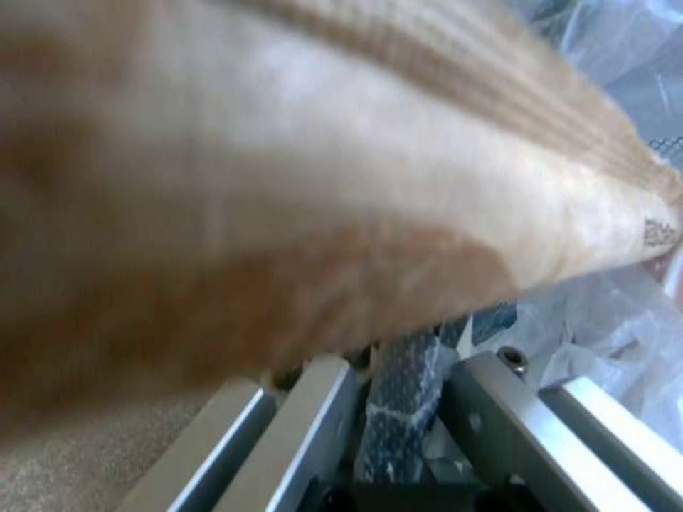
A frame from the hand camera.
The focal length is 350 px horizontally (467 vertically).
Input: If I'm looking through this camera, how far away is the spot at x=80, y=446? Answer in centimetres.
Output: 29.5
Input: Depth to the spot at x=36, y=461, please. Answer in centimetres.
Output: 28.6
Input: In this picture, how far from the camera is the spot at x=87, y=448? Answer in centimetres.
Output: 29.6
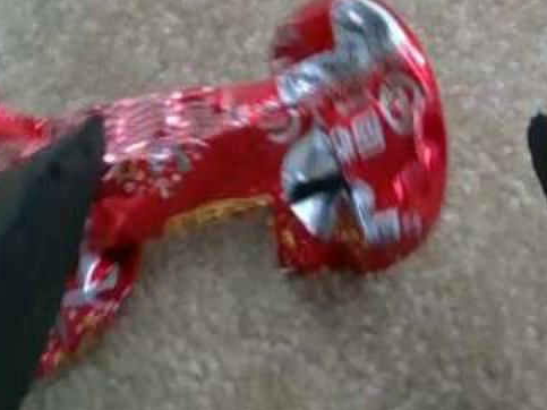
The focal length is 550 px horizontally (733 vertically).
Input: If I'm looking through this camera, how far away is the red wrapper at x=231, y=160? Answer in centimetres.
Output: 14.1
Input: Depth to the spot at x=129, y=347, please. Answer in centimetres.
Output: 13.4
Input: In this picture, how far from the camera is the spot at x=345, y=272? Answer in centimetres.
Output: 14.7
